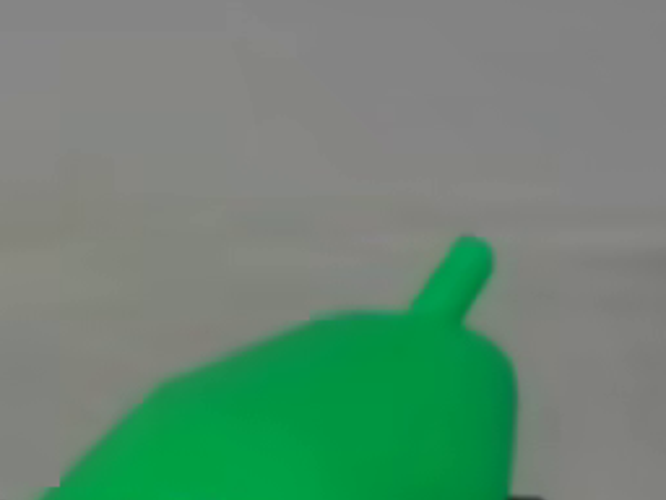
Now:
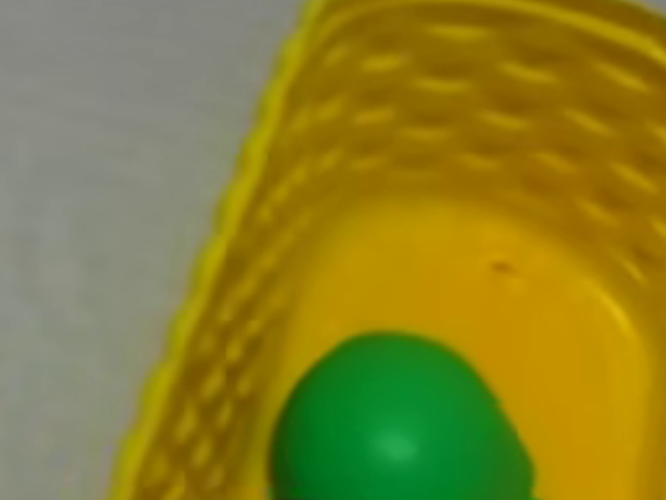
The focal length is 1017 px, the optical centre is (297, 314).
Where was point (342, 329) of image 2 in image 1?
out of view
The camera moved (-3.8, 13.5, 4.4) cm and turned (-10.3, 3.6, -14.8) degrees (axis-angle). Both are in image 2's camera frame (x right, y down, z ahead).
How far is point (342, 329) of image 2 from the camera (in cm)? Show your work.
Same point in image 1: out of view, so can't triangulate
Depth by eye ≈ 30.7 cm
